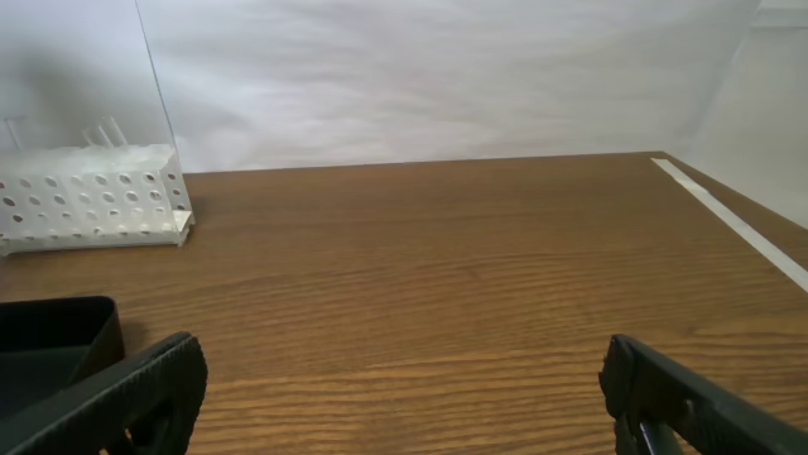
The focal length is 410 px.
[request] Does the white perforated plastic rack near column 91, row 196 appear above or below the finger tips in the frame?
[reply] above
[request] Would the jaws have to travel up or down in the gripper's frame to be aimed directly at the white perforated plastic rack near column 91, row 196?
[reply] down
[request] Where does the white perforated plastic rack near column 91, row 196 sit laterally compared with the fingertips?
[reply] left by 31 cm
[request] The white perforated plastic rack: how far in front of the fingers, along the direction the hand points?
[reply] approximately 30 cm
